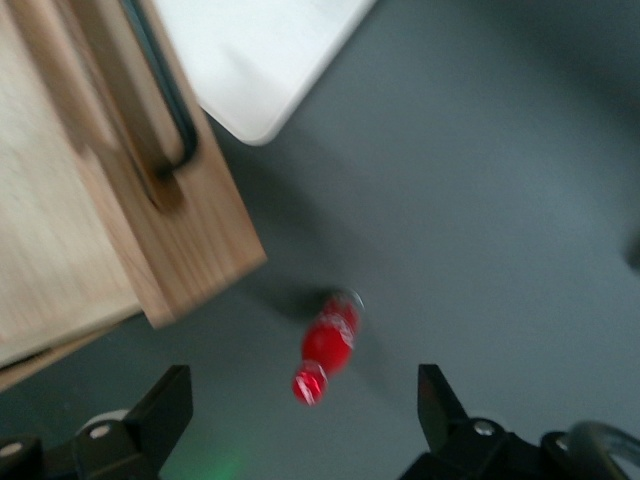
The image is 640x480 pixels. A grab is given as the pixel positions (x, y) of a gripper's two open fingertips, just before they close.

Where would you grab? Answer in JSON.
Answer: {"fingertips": [[280, 348], [353, 373]]}

